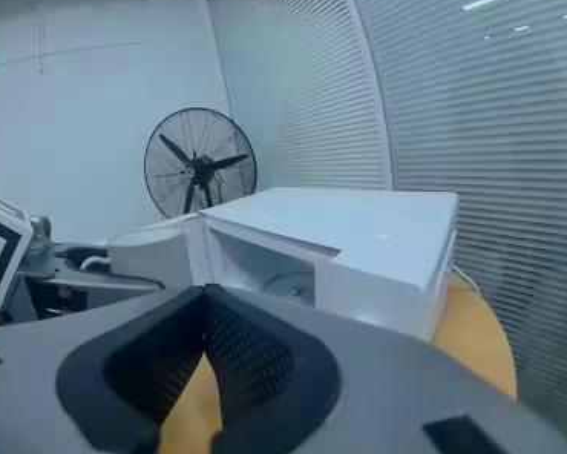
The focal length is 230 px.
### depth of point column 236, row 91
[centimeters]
134.3

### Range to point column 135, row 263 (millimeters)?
178

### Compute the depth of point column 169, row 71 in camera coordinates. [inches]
51.3

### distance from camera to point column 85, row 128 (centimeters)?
107.7

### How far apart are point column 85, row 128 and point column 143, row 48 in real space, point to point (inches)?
30.2

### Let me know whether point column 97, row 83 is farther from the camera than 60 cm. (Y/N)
Y.

